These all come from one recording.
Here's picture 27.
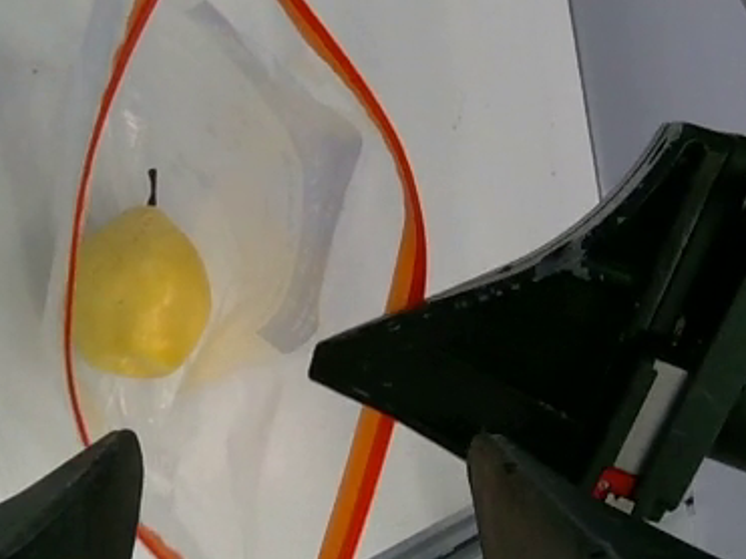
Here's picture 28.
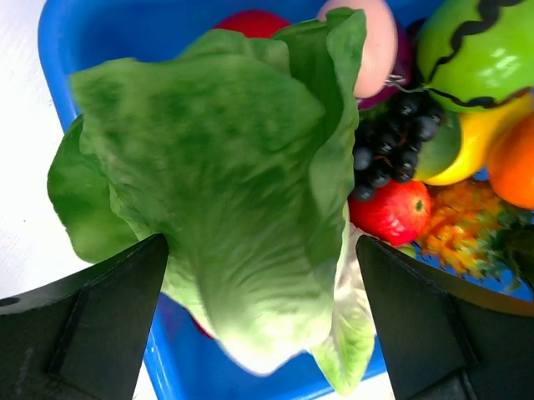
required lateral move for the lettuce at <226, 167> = Left.
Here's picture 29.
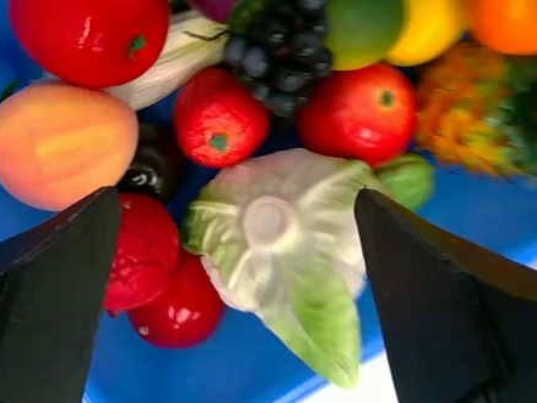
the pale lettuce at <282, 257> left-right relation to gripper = Right.
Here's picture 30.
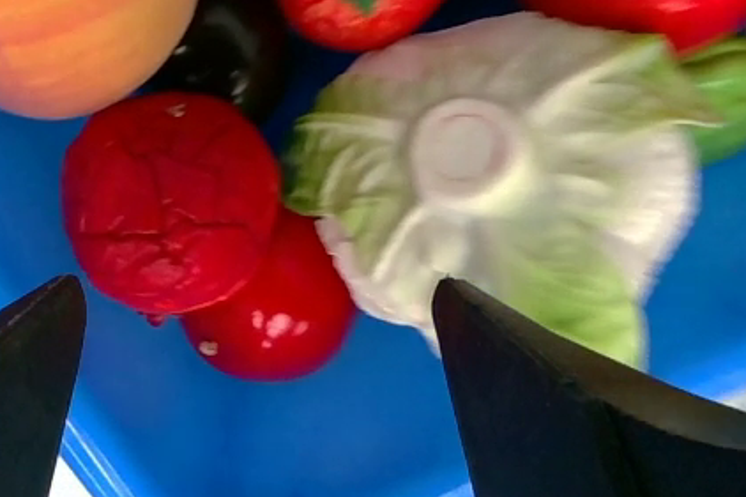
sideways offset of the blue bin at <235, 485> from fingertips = 1.1 cm left.
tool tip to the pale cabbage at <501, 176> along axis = 4.5 cm.
